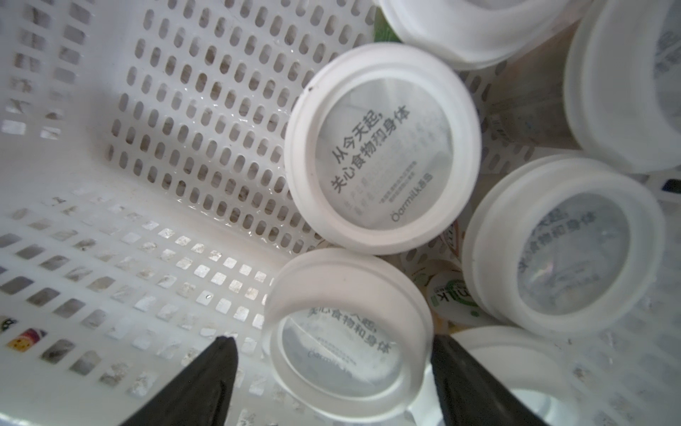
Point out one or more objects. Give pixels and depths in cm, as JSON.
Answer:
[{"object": "cup", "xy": [345, 368], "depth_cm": 10.0}]

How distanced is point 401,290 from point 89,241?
0.16m

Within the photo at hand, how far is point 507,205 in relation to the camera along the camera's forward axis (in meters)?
0.09

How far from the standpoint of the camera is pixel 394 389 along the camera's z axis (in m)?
0.10

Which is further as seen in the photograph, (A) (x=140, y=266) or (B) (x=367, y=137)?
(A) (x=140, y=266)

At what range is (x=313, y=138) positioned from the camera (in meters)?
0.08

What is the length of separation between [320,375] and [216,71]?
16.5 cm

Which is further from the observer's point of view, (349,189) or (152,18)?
(152,18)

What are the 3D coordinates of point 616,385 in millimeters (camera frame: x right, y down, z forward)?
(125, 71, 105)

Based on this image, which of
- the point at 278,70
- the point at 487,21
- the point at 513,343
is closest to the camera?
the point at 487,21

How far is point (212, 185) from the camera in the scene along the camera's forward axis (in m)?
0.16

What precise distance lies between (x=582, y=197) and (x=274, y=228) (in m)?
0.16

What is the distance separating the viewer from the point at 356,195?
0.08m

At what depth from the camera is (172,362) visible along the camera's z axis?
9.7cm

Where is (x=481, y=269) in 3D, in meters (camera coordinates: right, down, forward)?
(0.058, 0.021, 0.095)

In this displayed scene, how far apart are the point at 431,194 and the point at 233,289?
0.385ft

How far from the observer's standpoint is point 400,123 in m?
0.08

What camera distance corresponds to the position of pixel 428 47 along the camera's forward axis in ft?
0.24
